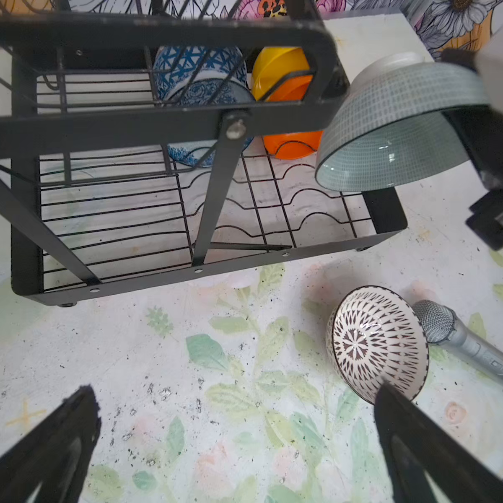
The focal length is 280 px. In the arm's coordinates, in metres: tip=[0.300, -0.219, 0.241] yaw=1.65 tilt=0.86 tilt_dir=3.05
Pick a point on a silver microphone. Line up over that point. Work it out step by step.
Silver microphone: pixel (447, 332)
Where the gripper would land: (194, 377)
Error right in the image ≈ 0.291 m
Error up in the image ≈ 0.041 m
Image right, in the arm's axes = (cos(yaw), sin(yaw)) = (cos(1.65), sin(1.65)) = (-0.079, 0.997)
Image up, in the arm's axes = (-sin(yaw), cos(yaw)) = (-0.997, -0.079)
Move = error right × image right + error up × image up = 0.291 × (-0.079, 0.997) + 0.041 × (-0.997, -0.079) = (-0.064, 0.287) m
Goal = tip + move = (0.300, -0.219) + (-0.064, 0.287) = (0.236, 0.068) m
Length of the move = √((-0.064)² + 0.287²) = 0.294 m
Lined up before the move (within 0.02 m)? 0.294 ≥ 0.02, so no
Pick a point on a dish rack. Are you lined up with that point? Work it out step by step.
Dish rack: pixel (56, 117)
Where the gripper would land: (194, 377)
Error right in the image ≈ -0.064 m
Error up in the image ≈ 0.082 m
Image right, in the arm's axes = (cos(yaw), sin(yaw)) = (cos(1.65), sin(1.65)) = (-0.079, 0.997)
Image up, in the arm's axes = (-sin(yaw), cos(yaw)) = (-0.997, -0.079)
Move = error right × image right + error up × image up = -0.064 × (-0.079, 0.997) + 0.082 × (-0.997, -0.079) = (-0.077, -0.070) m
Goal = tip + move = (0.300, -0.219) + (-0.077, -0.070) = (0.223, -0.289) m
Length of the move = √((-0.077)² + (-0.070)²) = 0.104 m
Lined up (within 0.02 m)? 0.104 ≥ 0.02, so no
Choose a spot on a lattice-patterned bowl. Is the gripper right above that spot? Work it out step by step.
Lattice-patterned bowl: pixel (374, 332)
Where the gripper would land: (194, 377)
Error right in the image ≈ 0.214 m
Error up in the image ≈ 0.043 m
Image right, in the arm's axes = (cos(yaw), sin(yaw)) = (cos(1.65), sin(1.65)) = (-0.079, 0.997)
Image up, in the arm's axes = (-sin(yaw), cos(yaw)) = (-0.997, -0.079)
Move = error right × image right + error up × image up = 0.214 × (-0.079, 0.997) + 0.043 × (-0.997, -0.079) = (-0.060, 0.210) m
Goal = tip + move = (0.300, -0.219) + (-0.060, 0.210) = (0.240, -0.009) m
Length of the move = √((-0.060)² + 0.210²) = 0.218 m
Lined up (within 0.02 m)? 0.218 ≥ 0.02, so no
